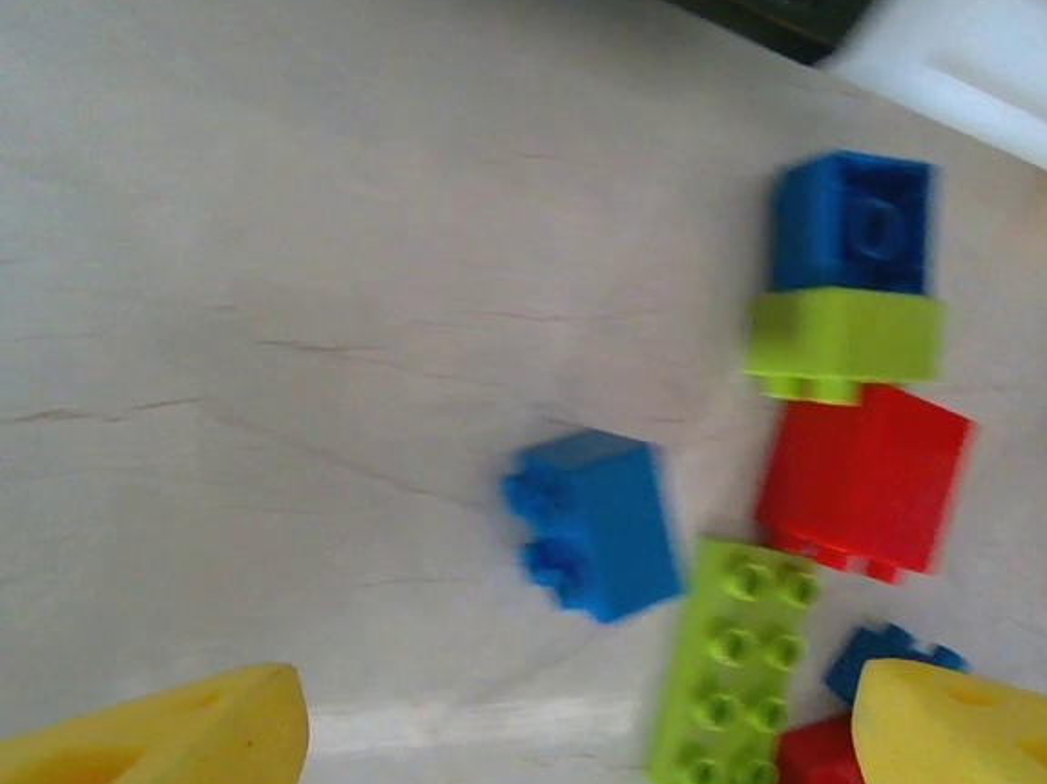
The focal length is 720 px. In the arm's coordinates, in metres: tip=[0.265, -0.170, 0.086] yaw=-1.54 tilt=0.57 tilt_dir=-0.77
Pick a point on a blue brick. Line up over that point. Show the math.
Blue brick: at (593, 522)
Going straight down, the gripper lands at: (444, 572)
Gap right in the picture ≈ 0.019 m
Gap up in the picture ≈ 0.014 m
Picture right, in the arm's axes = (cos(yaw), sin(yaw)) = (cos(-1.54), sin(-1.54)) = (0.031, -1.000)
Picture up, in the arm's axes = (-sin(yaw), cos(yaw)) = (1.000, 0.031)
Move = gap right × picture right + gap up × picture up = 0.019 × (0.031, -1.000) + 0.014 × (1.000, 0.031) = (0.015, -0.019) m
Goal = tip + move = (0.265, -0.170) + (0.015, -0.019) = (0.280, -0.189) m
Distance to move = √(0.015² + (-0.019)²) = 0.024 m
Lined up already (within 0.02 m)? 0.024 ≥ 0.02, so no
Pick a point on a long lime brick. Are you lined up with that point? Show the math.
Long lime brick: at (739, 670)
Going straight down, the gripper lands at: (444, 572)
Gap right in the picture ≈ 0.069 m
Gap up in the picture ≈ -0.030 m
Picture right, in the arm's axes = (cos(yaw), sin(yaw)) = (cos(-1.54), sin(-1.54)) = (0.031, -1.000)
Picture up, in the arm's axes = (-sin(yaw), cos(yaw)) = (1.000, 0.031)
Move = gap right × picture right + gap up × picture up = 0.069 × (0.031, -1.000) + (-0.030) × (1.000, 0.031) = (-0.028, -0.070) m
Goal = tip + move = (0.265, -0.170) + (-0.028, -0.070) = (0.237, -0.240) m
Distance to move = √((-0.028)² + (-0.070)²) = 0.075 m
Lined up (within 0.02 m)? 0.075 ≥ 0.02, so no
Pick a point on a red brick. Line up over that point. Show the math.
Red brick: at (861, 478)
Going straight down, the gripper lands at: (444, 572)
Gap right in the picture ≈ 0.085 m
Gap up in the picture ≈ 0.018 m
Picture right, in the arm's axes = (cos(yaw), sin(yaw)) = (cos(-1.54), sin(-1.54)) = (0.031, -1.000)
Picture up, in the arm's axes = (-sin(yaw), cos(yaw)) = (1.000, 0.031)
Move = gap right × picture right + gap up × picture up = 0.085 × (0.031, -1.000) + 0.018 × (1.000, 0.031) = (0.021, -0.084) m
Goal = tip + move = (0.265, -0.170) + (0.021, -0.084) = (0.286, -0.254) m
Distance to move = √(0.021² + (-0.084)²) = 0.087 m
Lined up already (within 0.02 m)? 0.087 ≥ 0.02, so no
